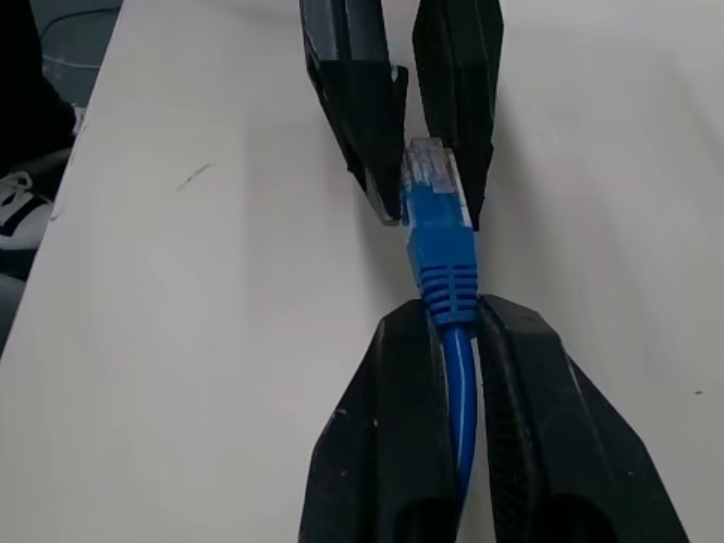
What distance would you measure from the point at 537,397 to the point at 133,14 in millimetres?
246

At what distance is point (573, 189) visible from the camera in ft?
0.665

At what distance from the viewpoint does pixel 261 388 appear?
165mm

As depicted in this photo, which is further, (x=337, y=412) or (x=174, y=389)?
(x=174, y=389)

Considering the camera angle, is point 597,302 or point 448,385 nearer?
point 448,385

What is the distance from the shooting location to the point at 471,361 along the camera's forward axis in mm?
91

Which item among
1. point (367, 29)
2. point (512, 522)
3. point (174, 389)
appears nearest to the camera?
point (512, 522)

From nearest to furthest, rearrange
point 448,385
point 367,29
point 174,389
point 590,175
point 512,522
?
point 512,522 → point 448,385 → point 367,29 → point 174,389 → point 590,175

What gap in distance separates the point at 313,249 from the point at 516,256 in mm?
65

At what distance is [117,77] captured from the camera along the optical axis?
229mm

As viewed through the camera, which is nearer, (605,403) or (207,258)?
(605,403)

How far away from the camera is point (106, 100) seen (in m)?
0.223

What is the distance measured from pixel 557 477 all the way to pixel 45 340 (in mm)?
161

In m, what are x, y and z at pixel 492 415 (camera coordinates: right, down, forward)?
(0.018, 0.020, 0.081)

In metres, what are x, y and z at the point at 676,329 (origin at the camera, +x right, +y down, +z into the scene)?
(0.097, 0.018, 0.175)

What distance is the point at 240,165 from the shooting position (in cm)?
20.6

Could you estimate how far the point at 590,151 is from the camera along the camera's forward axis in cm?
21.2

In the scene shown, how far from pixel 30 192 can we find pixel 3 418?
100.7 centimetres

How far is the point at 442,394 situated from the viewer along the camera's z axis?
0.071m

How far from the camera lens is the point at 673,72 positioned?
0.770 ft

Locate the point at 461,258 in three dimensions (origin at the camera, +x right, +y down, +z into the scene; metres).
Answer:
(0.017, -0.002, 0.099)

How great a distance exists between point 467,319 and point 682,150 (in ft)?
0.552

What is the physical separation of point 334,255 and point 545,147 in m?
0.089
